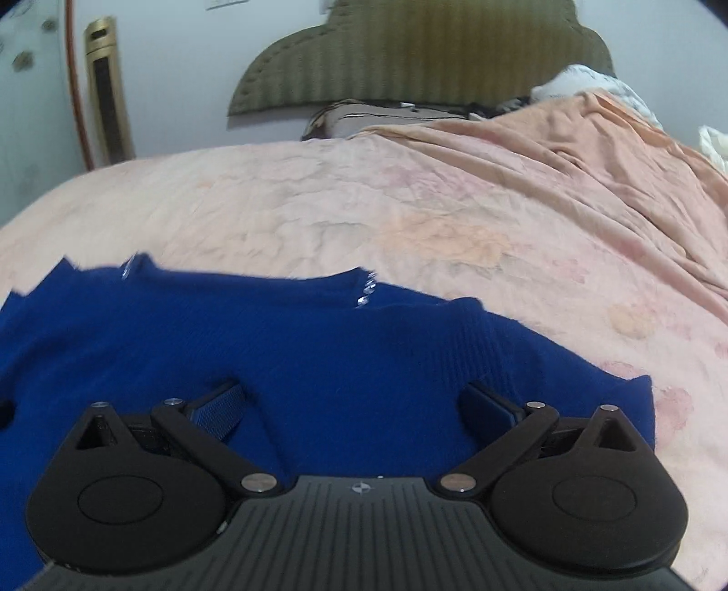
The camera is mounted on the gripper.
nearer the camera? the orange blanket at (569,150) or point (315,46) orange blanket at (569,150)
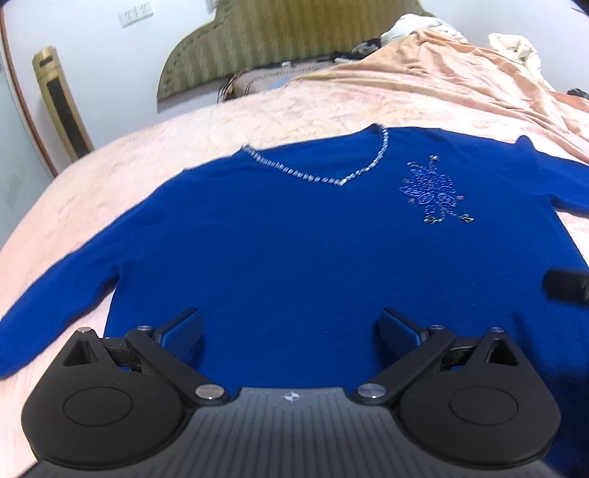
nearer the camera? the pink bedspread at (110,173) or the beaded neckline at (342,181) beaded neckline
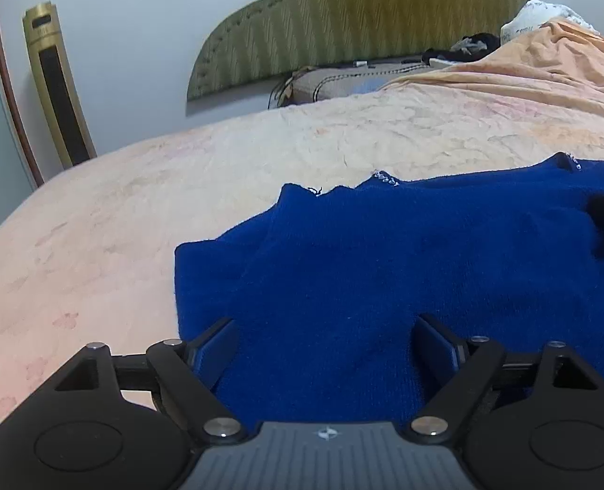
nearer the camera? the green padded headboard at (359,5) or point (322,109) point (322,109)
